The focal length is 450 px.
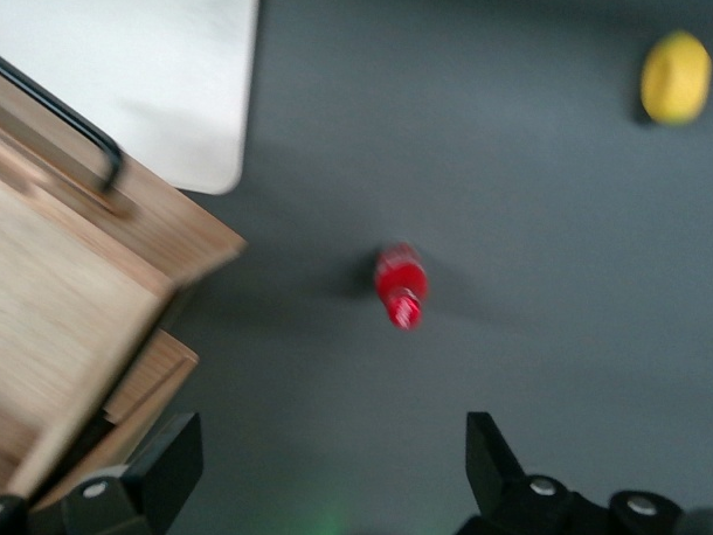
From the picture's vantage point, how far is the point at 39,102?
0.25 meters

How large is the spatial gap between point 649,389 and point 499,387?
195 mm

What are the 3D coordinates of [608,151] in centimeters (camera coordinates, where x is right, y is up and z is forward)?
(29.0, 13.4, 51.4)

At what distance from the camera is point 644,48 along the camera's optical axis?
0.48 metres

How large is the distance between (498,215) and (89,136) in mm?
432

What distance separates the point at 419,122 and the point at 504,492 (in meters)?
0.48

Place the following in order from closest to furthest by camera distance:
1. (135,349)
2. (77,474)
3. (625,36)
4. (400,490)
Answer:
(135,349)
(77,474)
(625,36)
(400,490)

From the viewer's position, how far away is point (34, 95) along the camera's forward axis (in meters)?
0.25

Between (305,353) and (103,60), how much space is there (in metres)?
0.43

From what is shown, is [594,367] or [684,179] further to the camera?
[594,367]

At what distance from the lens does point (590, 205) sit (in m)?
0.53

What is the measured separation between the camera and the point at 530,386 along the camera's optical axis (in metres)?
0.60

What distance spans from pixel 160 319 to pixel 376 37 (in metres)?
0.39

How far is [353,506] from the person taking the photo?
0.66m

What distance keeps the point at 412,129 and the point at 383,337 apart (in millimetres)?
263

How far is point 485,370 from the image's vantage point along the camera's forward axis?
0.59 meters

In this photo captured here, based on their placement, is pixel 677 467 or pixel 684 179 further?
pixel 677 467

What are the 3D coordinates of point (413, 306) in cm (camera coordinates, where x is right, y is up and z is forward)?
(4.8, -3.3, 38.3)

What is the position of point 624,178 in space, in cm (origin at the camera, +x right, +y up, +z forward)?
(31.3, 10.4, 52.0)

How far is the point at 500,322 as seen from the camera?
0.58 meters

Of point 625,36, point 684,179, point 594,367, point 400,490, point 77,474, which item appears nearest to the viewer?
point 77,474

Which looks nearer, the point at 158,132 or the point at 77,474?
the point at 77,474

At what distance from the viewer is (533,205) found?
1.760ft
